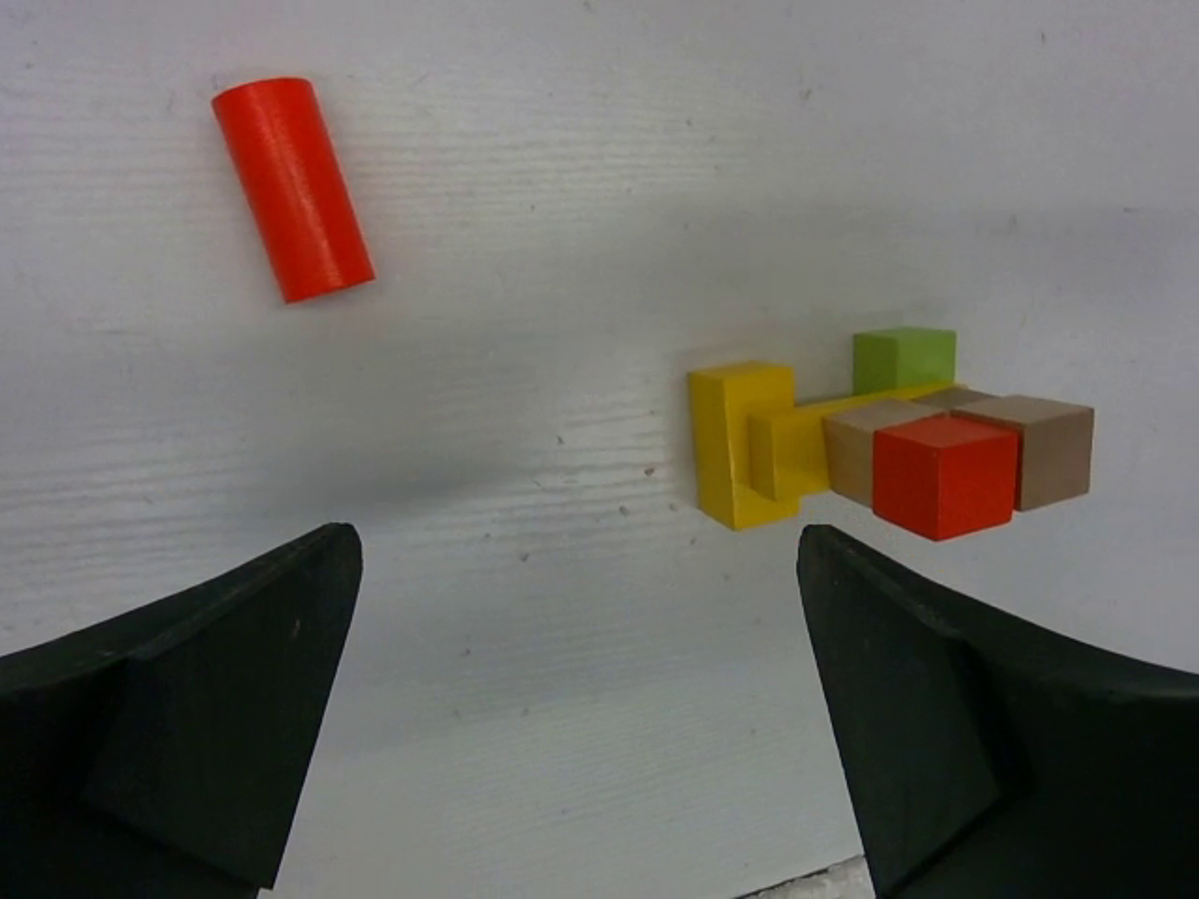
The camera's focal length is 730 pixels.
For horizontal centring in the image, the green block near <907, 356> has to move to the left.
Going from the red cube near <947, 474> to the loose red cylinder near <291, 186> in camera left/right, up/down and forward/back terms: 6.4 inches left, 2.8 inches up and 0.2 inches back.
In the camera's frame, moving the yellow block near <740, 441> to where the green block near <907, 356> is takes 2.3 inches right, 1.1 inches up and 0.7 inches forward.
